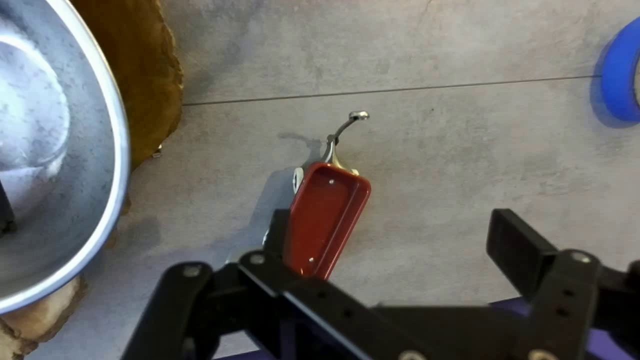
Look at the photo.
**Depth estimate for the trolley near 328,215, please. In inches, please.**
Roughly 11.0 in from the viewpoint.

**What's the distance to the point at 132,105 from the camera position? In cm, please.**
Around 22.4 cm.

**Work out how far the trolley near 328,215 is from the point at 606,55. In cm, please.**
That's roughly 28.1 cm.

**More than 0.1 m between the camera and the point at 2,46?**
Yes

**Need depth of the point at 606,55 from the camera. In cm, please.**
Close to 32.0 cm.

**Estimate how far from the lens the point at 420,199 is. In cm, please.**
Maybe 32.5 cm.

